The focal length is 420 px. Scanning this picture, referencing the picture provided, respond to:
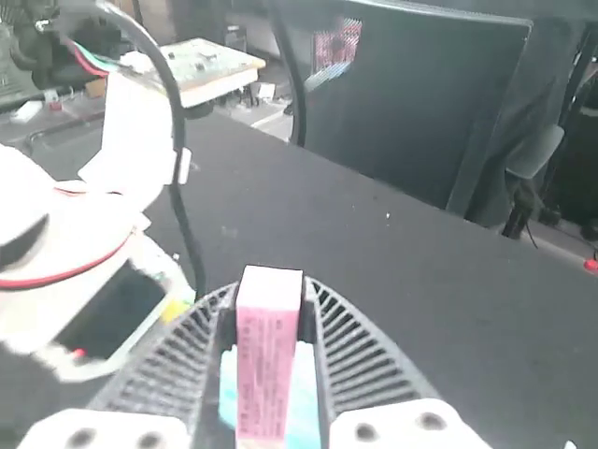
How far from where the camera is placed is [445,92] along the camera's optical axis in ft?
2.077

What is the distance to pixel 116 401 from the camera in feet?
0.267

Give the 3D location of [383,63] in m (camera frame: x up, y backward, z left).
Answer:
(0.243, -0.664, -0.140)

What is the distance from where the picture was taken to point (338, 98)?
0.749 m

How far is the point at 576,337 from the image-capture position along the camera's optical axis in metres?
0.365

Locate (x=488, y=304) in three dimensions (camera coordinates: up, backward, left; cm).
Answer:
(-7.9, -39.2, -17.9)

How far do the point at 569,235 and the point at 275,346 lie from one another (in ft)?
4.807

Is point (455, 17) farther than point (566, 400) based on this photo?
Yes

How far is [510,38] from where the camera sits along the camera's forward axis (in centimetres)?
54.4

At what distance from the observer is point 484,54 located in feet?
1.879

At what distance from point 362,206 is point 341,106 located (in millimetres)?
314

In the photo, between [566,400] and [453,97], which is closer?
[566,400]

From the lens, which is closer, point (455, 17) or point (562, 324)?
point (562, 324)

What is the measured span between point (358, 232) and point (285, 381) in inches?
13.57

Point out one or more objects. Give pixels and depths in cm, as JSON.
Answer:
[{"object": "pink rectangular eraser", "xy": [266, 361], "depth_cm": 12.8}]

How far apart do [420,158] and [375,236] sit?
0.309 metres

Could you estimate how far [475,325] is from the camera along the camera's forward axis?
14.77 inches

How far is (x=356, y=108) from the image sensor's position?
2.416 ft
